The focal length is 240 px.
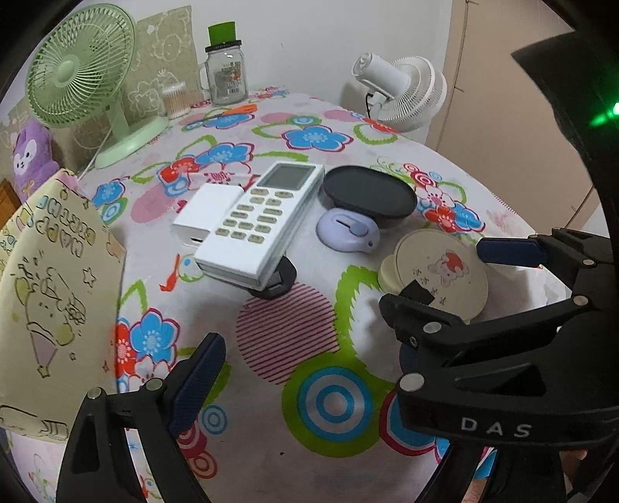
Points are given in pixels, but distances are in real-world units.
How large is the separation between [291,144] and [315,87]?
526mm

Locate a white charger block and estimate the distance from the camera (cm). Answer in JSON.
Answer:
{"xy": [205, 211], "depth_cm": 14.8}

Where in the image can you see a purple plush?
(31, 155)

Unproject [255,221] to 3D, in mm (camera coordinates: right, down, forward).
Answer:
(-34, -29, 138)

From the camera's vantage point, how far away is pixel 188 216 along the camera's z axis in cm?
14.6

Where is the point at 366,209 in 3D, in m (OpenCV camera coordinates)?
(0.037, -0.041, 0.154)

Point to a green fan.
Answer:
[81, 70]

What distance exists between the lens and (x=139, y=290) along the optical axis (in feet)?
0.46

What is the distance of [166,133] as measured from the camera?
1.017 feet

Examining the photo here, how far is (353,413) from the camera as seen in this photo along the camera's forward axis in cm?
10.1

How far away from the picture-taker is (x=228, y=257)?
0.403ft

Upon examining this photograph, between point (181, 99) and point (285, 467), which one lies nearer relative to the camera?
point (285, 467)

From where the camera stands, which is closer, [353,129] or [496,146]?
[353,129]

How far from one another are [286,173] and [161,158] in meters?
0.22

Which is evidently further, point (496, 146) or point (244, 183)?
point (496, 146)

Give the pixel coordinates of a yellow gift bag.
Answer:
(50,290)

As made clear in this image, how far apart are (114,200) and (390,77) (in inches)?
27.13

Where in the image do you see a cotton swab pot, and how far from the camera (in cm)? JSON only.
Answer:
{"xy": [176, 99], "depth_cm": 33.3}

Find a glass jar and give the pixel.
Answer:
(226, 74)

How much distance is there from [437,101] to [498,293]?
61.2cm

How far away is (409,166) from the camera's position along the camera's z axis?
221 millimetres

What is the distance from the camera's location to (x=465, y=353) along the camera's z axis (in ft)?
0.20

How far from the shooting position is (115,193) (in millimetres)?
215
